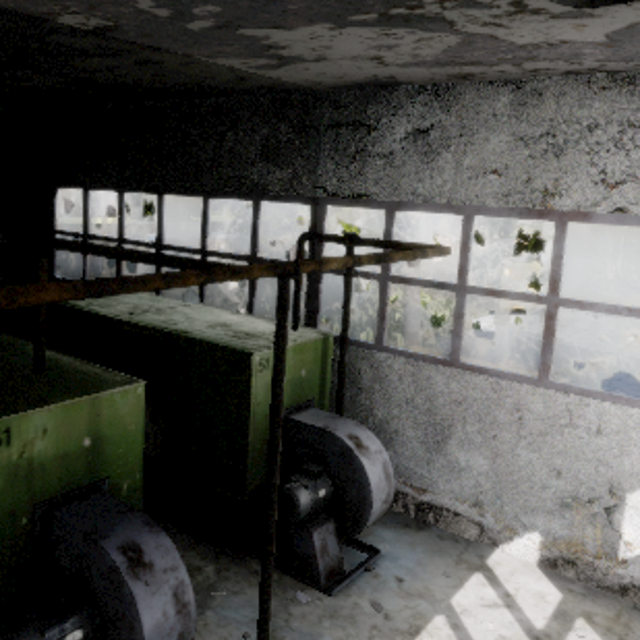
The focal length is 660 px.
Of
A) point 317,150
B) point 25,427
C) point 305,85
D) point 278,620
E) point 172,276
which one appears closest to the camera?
point 172,276

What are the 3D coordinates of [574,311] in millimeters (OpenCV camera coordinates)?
(11280, -551, 31997)

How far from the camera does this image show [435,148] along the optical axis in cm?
1029

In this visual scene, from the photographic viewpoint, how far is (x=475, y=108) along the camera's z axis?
9886 millimetres

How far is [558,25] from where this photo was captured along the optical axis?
6581 millimetres

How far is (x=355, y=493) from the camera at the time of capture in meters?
9.27

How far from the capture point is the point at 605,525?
978cm

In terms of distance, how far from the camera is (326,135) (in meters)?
11.3

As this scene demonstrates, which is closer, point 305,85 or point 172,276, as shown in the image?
point 172,276

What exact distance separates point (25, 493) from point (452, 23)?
6204 mm

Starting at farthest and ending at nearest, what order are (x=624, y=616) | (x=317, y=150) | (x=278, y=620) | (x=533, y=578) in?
(x=317, y=150) > (x=533, y=578) > (x=624, y=616) > (x=278, y=620)

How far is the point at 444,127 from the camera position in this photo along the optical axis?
10172 mm

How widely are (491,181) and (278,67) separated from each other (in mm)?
3505

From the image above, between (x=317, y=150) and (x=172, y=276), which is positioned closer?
(x=172, y=276)

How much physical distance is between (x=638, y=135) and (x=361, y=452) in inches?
213

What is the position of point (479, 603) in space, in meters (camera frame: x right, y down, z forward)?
(1.97, 3.63, 9.25)

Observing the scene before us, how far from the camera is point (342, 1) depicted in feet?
19.1

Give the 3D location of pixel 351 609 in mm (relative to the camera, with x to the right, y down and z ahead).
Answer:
(309, 3605, 8763)

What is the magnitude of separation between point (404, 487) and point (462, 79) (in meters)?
6.47

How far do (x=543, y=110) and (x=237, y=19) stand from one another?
4.84m

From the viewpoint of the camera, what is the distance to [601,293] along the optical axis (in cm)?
3916

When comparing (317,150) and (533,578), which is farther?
(317,150)

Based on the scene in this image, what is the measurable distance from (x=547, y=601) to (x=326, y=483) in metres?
3.23
